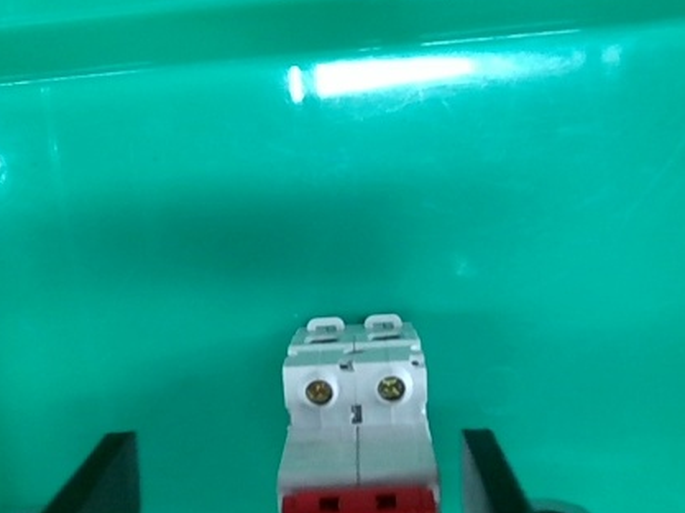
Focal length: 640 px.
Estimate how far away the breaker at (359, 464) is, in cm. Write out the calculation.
Physical span ≈ 3.6 cm
Opposite edges: (279, 469), (435, 460)
Apparent span = √((435 − 279)² + (469 − 460)²) = 156 px
Distance = focal length × physical span ÷ apparent span = 640 × 3.6 ÷ 156 = 14.8 cm
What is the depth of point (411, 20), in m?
0.177
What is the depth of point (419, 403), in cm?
16.0
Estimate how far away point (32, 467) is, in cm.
20.6
